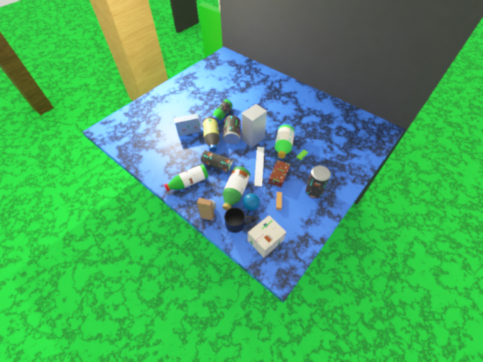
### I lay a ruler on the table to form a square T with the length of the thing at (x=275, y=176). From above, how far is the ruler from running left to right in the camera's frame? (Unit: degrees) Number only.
24

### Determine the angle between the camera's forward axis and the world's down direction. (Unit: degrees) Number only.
36

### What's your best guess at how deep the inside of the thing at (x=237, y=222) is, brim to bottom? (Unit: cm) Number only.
4.9

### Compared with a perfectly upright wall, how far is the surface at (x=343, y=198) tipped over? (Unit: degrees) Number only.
90

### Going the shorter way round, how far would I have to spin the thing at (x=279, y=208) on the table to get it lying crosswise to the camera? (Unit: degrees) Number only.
84

